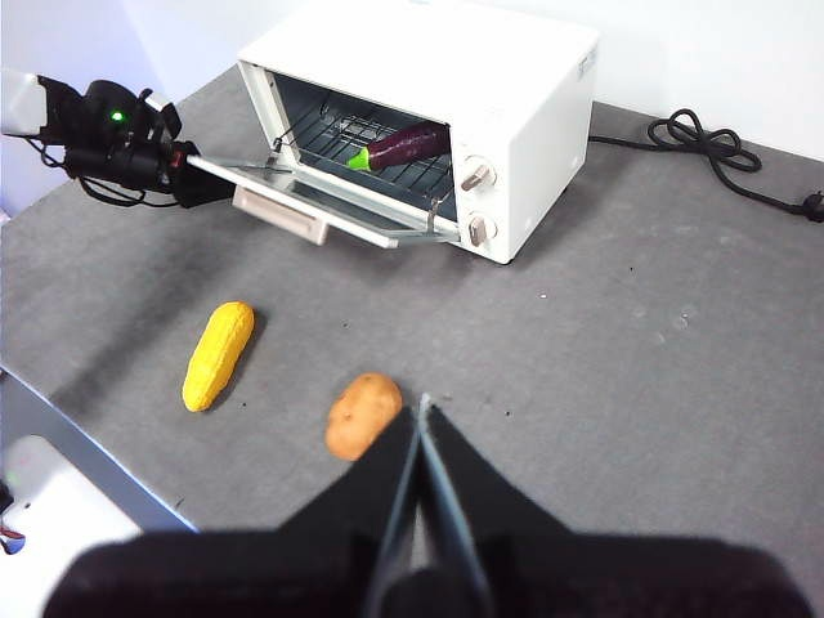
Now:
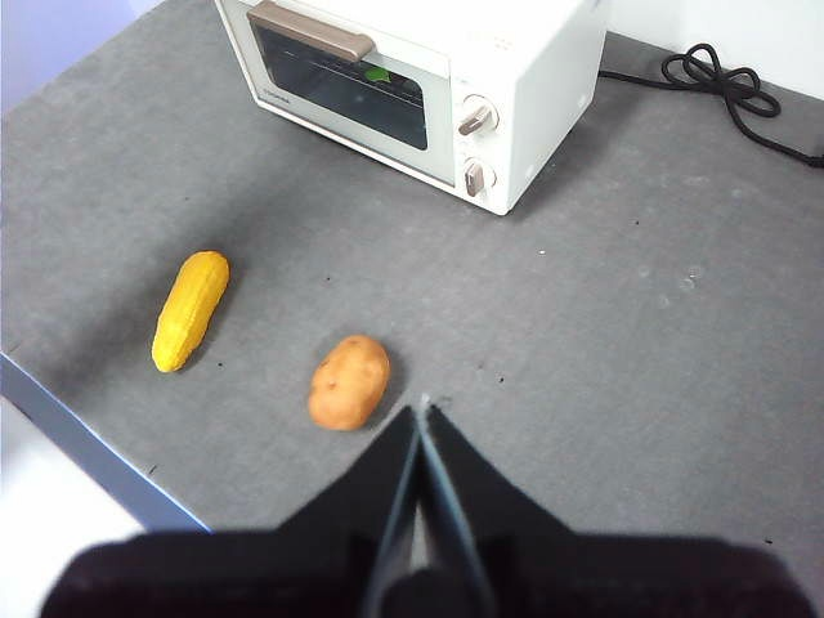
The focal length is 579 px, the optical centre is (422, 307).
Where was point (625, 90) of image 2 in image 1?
[615, 152]
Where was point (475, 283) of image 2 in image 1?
[481, 326]
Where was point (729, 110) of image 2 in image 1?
[713, 167]
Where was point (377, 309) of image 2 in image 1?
[390, 351]
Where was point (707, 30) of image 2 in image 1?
[689, 98]
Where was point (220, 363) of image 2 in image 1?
[244, 403]
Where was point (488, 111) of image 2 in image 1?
[487, 169]
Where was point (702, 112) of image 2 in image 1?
[688, 169]
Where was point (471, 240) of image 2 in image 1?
[477, 287]
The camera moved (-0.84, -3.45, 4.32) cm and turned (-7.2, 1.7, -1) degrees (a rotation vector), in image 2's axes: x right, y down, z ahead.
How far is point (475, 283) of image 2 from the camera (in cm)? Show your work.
In image 1: (481, 326)
Lens distortion: small
Without the rotation = (481, 326) rotated by (7.2, -1.7, 1) degrees = (464, 254)
Disparity in y = 254 - 283 = -29 px
Pixels from centre = 254 - 307 = -53 px
Depth = (focal length * move down - pixels from centre * move ahead) / disparity = (579 * (-3.45) - (-53) * 4.32) / (-29) = (-1997.55 - (-228.96)) / (-29) = -1768.59 / (-29) = 61.0 cm
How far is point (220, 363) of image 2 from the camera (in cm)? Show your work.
In image 1: (244, 403)
Lens distortion: small
Without the rotation = (244, 403) rotated by (7.2, -1.7, 1) degrees = (226, 327)
Disparity in y = 327 - 363 = -36 px
Pixels from centre = 327 - 307 = 20 px
Depth = (focal length * move down - pixels from centre * move ahead) / disparity = (579 * (-3.45) - 20 * 4.32) / (-36) = (-1997.55 - 86.4) / (-36) = -2083.95 / (-36) = 57.9 cm
